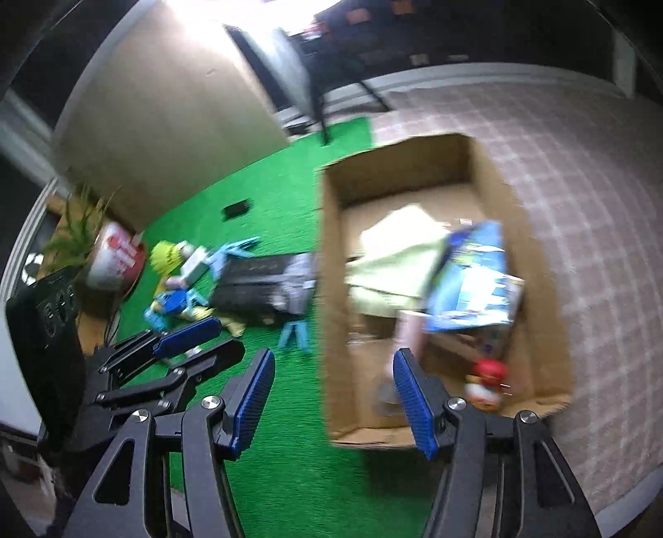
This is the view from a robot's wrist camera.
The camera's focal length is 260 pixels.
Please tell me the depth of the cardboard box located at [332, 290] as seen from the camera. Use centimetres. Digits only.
21.0
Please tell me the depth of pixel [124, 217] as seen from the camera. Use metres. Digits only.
0.538
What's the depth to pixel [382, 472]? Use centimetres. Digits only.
17.0
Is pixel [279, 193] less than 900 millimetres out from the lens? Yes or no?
yes
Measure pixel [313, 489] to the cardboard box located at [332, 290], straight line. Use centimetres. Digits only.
18.8
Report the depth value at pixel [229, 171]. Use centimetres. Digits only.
45.2
